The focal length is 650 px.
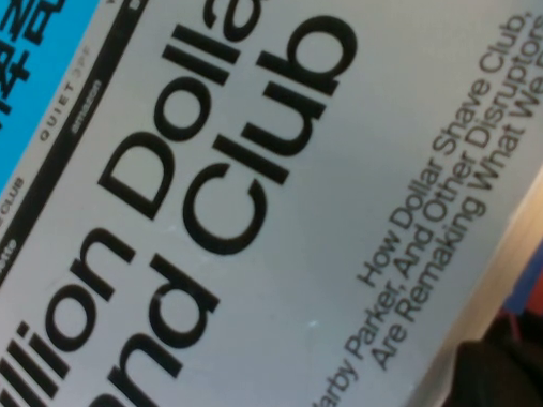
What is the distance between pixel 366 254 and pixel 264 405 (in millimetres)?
39

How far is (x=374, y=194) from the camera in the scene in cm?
13.5

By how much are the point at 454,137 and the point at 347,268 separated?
0.033m

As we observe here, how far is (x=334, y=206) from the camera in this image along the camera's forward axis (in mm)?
138

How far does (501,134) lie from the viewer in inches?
5.01

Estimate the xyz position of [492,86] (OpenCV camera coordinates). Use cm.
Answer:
(4.3, -2.3, 13.0)

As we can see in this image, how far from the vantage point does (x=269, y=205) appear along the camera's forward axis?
0.474 ft

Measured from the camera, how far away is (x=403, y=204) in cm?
13.2

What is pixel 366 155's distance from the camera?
0.450 ft

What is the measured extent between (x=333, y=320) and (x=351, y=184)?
2.9 cm

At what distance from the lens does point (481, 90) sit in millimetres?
130

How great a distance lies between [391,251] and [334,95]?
1.43 inches

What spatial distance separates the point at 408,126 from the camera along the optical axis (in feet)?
0.441

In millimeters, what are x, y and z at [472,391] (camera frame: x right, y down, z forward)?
(32, 30, 104)

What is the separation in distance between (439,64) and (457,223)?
33 mm

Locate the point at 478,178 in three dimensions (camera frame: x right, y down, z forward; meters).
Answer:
(0.040, -0.005, 0.127)

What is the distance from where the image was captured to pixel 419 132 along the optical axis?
5.25 inches
